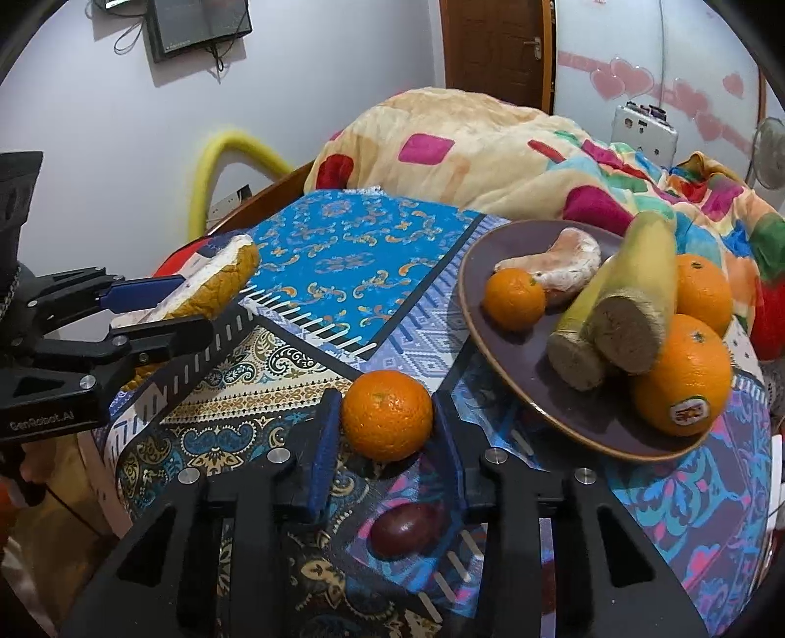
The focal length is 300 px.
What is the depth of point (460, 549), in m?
0.09
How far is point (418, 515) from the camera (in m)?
0.09
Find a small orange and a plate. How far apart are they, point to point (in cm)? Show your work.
Small orange: at (385, 411), depth ≈ 9.8 cm
Plate: at (601, 417), depth ≈ 10.6 cm
Difference across the image ≈ 9.8 cm
Depth difference = 10.6 - 9.8 = 0.8 cm
Total distance = sqrt(difference across the image^2 + depth difference^2) = sqrt(9.8^2 + 0.8^2) = 9.8 cm
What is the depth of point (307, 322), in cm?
18.0
